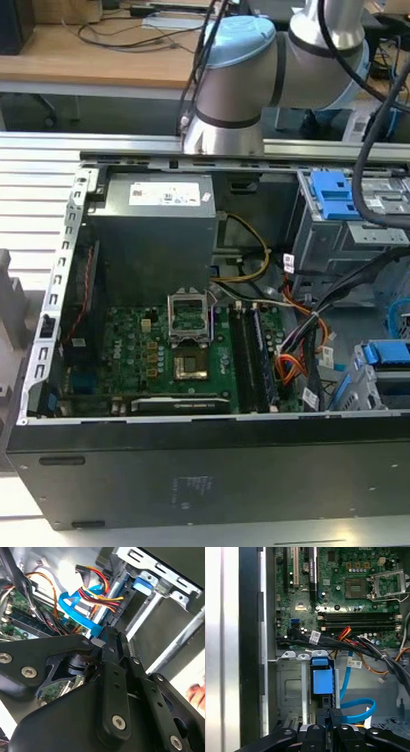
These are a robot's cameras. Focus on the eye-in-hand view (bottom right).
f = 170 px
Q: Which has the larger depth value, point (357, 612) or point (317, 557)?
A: Point (357, 612) is the farther one.
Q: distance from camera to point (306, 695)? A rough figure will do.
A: Roughly 7 inches from the viewpoint.
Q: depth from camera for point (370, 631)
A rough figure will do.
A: About 13 inches.
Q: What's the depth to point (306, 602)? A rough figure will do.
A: About 13 inches.
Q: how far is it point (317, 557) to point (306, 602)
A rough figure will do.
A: 3 inches
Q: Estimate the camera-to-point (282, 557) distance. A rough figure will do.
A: Approximately 13 inches.
